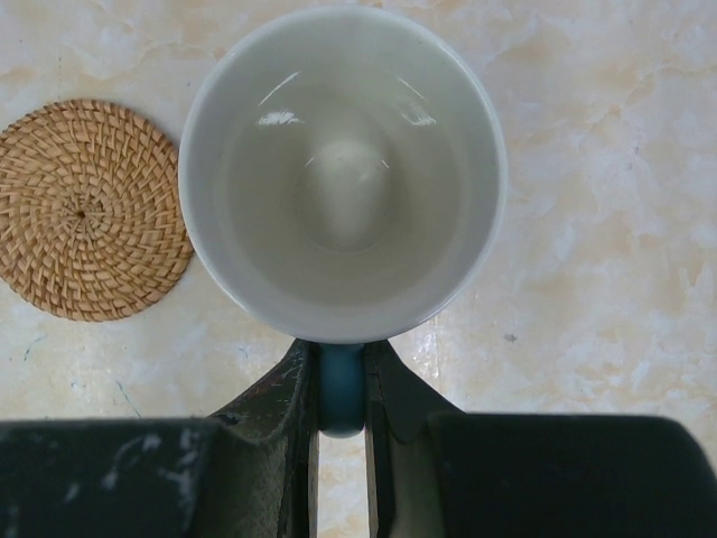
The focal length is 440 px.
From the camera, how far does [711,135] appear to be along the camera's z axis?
22.1cm

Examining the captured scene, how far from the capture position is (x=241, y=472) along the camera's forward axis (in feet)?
0.143

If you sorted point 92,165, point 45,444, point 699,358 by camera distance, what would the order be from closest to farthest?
point 45,444, point 92,165, point 699,358

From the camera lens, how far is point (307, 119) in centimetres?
13.1

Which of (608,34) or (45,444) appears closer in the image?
(45,444)

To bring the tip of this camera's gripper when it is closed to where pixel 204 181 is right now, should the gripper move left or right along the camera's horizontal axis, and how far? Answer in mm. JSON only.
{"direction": "left", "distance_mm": 35}

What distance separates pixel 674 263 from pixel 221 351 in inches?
9.49

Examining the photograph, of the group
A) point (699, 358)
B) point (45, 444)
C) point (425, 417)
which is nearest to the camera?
point (45, 444)

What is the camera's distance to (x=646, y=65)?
0.709 feet

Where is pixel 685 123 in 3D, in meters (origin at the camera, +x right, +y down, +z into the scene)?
(0.166, -0.075, 0.220)

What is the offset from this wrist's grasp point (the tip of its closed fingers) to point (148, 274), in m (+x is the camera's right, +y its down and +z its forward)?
(-0.100, -0.019, 0.067)

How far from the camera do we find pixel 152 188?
211 millimetres

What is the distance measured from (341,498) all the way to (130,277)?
160 mm

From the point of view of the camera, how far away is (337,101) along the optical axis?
128 millimetres

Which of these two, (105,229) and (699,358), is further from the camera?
(699,358)

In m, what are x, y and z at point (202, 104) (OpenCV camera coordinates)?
(-0.037, -0.040, 0.104)

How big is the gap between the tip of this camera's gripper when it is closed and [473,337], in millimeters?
103

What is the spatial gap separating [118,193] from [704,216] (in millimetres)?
297

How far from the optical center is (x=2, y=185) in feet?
0.684

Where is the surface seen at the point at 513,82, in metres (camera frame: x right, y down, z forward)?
(0.077, -0.094, 0.215)

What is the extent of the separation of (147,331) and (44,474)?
211mm

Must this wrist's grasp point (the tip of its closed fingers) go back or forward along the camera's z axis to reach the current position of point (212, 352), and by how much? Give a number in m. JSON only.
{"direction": "forward", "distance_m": 0.077}

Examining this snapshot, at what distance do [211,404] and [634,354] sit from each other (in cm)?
22.6

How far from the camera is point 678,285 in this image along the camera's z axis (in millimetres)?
229

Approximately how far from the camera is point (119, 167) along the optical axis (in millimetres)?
210

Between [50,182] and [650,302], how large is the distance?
0.309 m

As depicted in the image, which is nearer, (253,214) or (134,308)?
(253,214)
